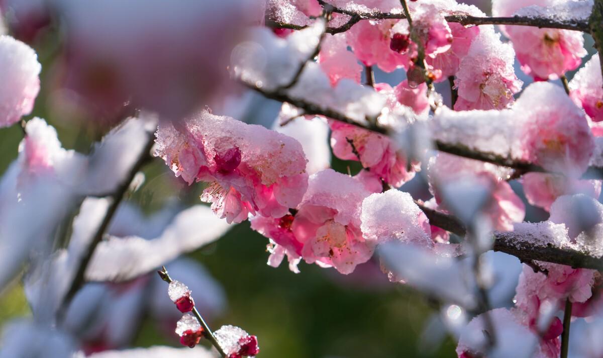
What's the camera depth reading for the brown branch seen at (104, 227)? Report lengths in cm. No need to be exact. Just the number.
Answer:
28
